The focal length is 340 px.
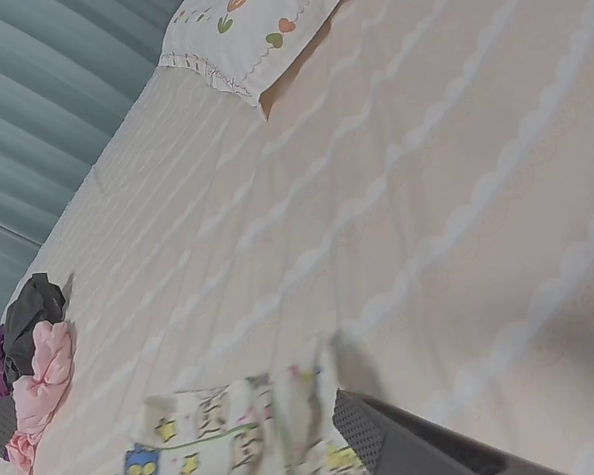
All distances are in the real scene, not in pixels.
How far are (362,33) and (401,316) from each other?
0.322 m

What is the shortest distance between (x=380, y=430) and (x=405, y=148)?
0.785 ft

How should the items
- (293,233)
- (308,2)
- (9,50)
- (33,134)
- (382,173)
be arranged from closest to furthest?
(382,173), (293,233), (308,2), (9,50), (33,134)

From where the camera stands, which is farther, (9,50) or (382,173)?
(9,50)

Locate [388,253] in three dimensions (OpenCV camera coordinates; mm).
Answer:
(65, 11, 252)

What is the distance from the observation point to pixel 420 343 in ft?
0.693

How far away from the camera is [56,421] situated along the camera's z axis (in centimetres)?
43.6

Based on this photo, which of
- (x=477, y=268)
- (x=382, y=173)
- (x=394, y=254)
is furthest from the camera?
(x=382, y=173)

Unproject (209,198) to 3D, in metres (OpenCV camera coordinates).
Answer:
(-0.112, -0.052, 0.437)

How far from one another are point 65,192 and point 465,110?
5.626 ft

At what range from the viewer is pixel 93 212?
838 mm

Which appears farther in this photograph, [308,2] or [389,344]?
[308,2]

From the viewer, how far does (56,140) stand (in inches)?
49.56

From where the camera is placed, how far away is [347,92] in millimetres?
354

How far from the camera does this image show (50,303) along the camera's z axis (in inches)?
24.04

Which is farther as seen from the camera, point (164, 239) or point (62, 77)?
point (62, 77)

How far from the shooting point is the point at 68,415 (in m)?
0.421

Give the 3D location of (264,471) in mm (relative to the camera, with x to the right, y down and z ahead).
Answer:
(-10, 149, 195)

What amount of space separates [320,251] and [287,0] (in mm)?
341

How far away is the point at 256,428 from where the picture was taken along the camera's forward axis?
0.711ft

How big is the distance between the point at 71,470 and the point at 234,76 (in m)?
0.609

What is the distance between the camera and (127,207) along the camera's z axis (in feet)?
2.133

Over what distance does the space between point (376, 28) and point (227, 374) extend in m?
0.396
